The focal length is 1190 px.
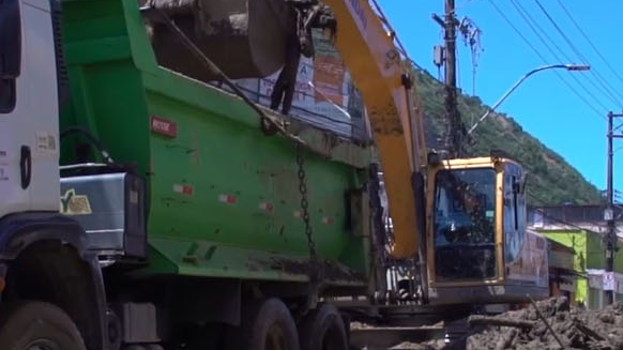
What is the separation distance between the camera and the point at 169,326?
9643 mm

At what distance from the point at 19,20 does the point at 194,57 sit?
3.48m

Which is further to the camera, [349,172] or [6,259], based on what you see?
[349,172]

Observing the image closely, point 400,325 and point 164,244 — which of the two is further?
point 400,325

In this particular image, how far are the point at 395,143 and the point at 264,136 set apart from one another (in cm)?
373

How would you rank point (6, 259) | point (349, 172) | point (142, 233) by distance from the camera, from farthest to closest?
1. point (349, 172)
2. point (142, 233)
3. point (6, 259)

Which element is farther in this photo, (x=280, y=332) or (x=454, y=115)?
(x=454, y=115)

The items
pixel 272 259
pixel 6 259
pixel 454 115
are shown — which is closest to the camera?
pixel 6 259

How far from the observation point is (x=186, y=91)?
9.15 metres

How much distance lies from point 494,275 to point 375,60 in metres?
4.77

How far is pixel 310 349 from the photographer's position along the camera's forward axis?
11.5m

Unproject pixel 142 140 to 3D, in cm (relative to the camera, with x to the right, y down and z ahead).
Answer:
(-121, -25, 849)

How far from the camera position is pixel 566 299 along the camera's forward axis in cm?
1589

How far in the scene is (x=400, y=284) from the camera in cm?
1454

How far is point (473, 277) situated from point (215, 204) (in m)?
8.30

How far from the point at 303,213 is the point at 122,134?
3.36m

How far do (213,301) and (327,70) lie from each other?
77.2 feet

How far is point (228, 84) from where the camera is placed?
10198 millimetres

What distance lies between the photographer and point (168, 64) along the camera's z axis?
1001 cm

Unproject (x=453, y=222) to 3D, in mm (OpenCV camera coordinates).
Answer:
(2067, 691, 17473)

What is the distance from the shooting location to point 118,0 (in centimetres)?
846

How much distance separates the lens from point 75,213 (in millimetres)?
8119

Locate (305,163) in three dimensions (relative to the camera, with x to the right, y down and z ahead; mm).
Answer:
(-60, -115, 11703)
